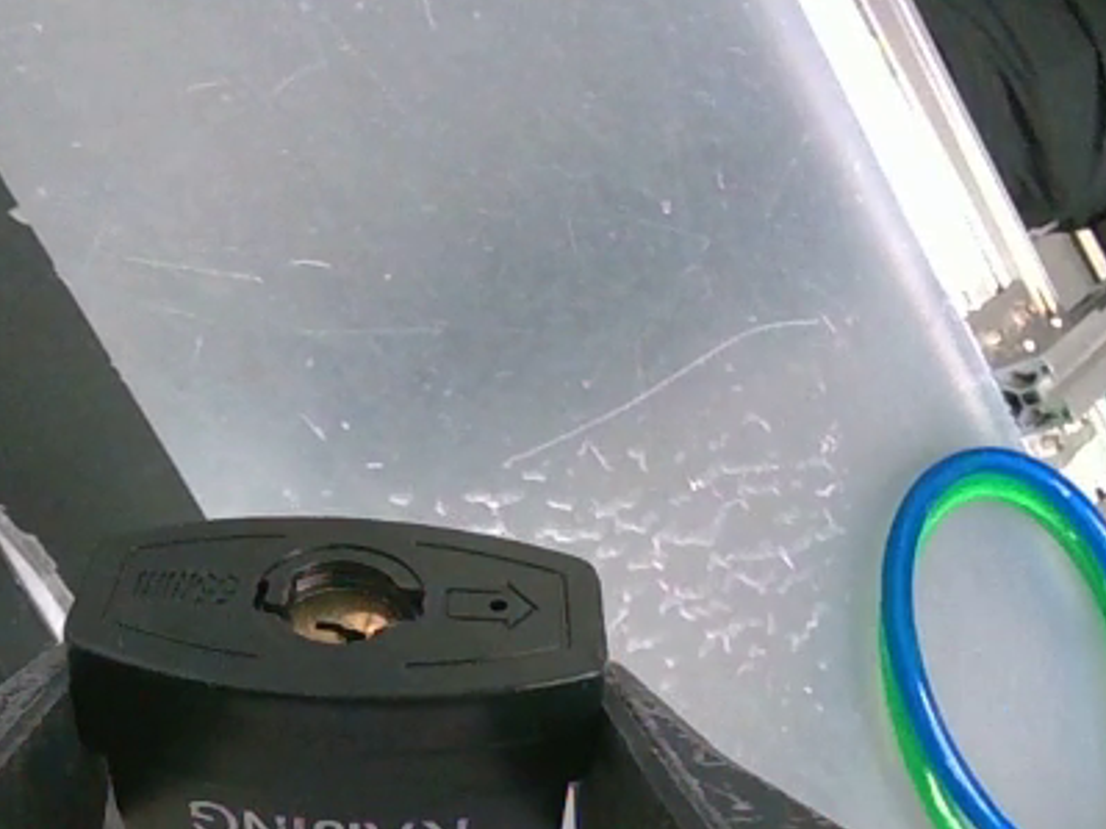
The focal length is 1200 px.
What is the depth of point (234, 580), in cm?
13.0
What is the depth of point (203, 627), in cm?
12.4
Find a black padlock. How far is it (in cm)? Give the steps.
Pixel: (334, 672)
Edge pixels: (107, 763), (563, 798)
Span in pixels = √((563 - 107)² + (798 - 763)²) = 457 px
True span ≈ 4.9 cm
Distance from the camera = focal length × true span / span in pixels = 1200 × 4.9 / 457 = 12.9 cm
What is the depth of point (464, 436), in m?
0.408
